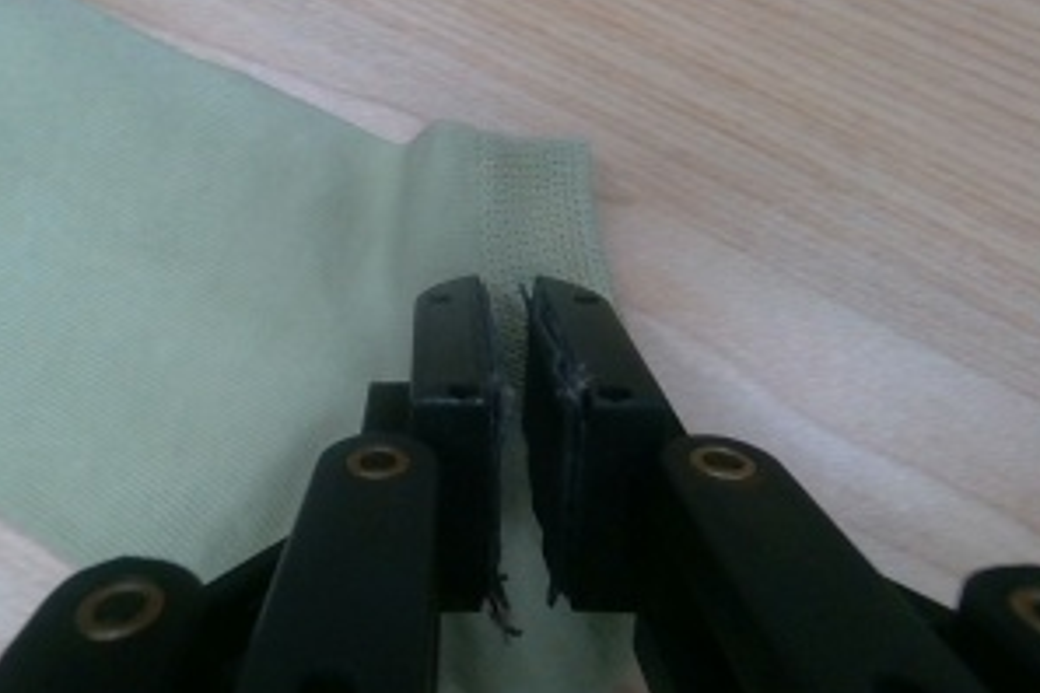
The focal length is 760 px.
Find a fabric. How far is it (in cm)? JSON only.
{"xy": [61, 260], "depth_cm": 9.7}
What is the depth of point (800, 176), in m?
0.127
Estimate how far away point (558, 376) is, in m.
0.081
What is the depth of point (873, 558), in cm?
11.0
